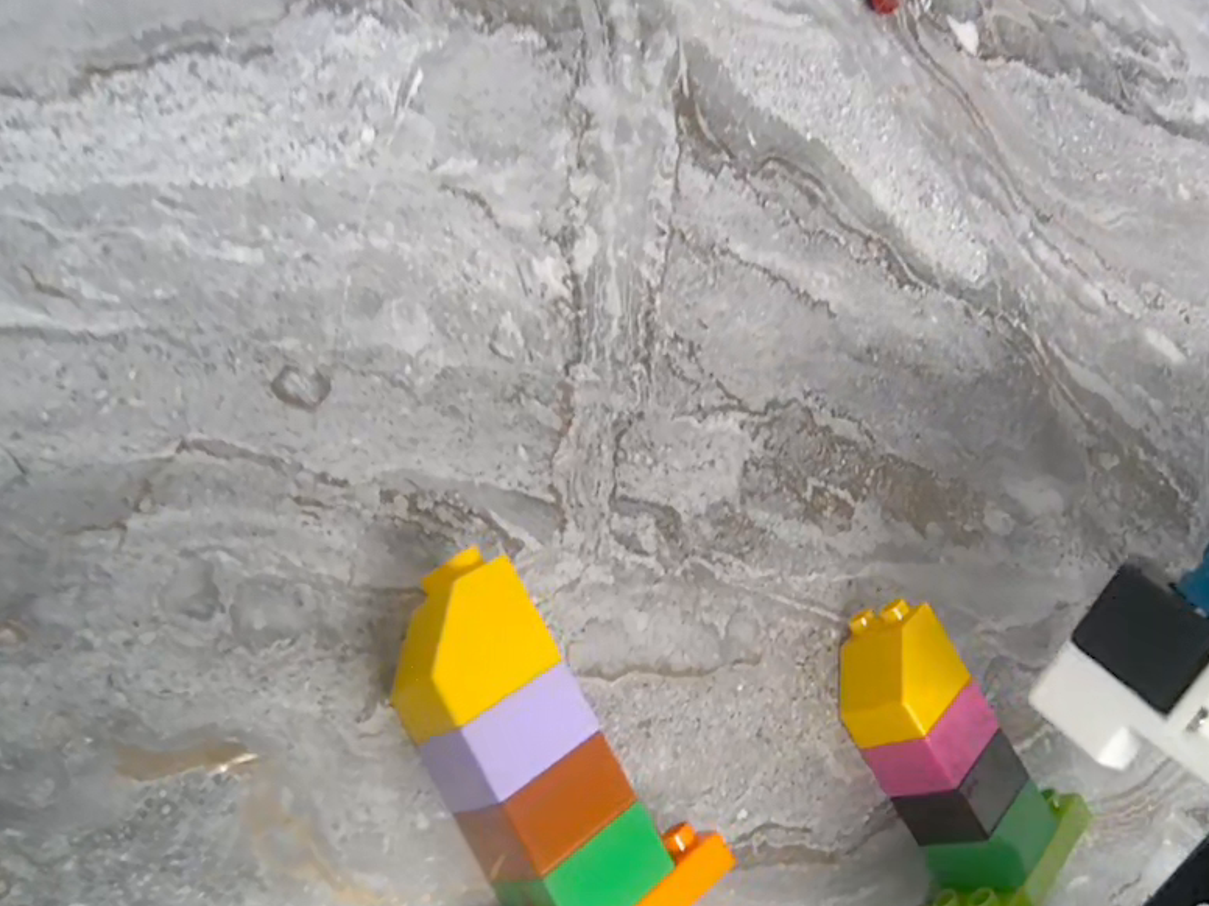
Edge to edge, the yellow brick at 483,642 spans 3.8 centimetres.
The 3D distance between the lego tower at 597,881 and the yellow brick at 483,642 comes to 6.1 centimetres.
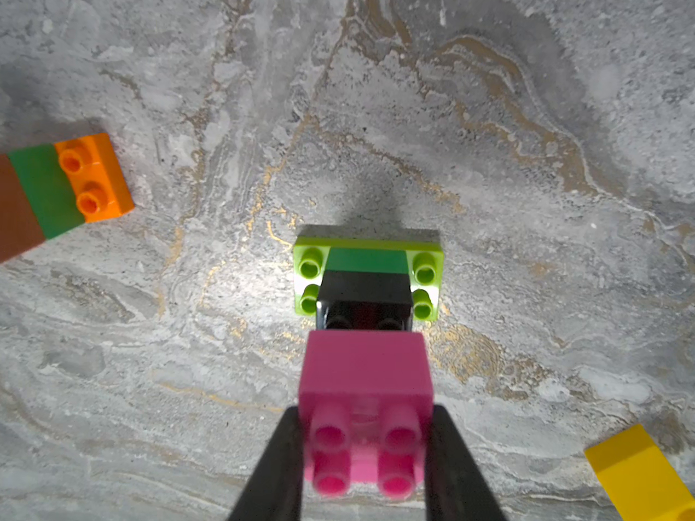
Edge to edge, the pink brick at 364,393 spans 2.9 centimetres.
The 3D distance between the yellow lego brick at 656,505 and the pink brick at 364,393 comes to 18.6 centimetres.
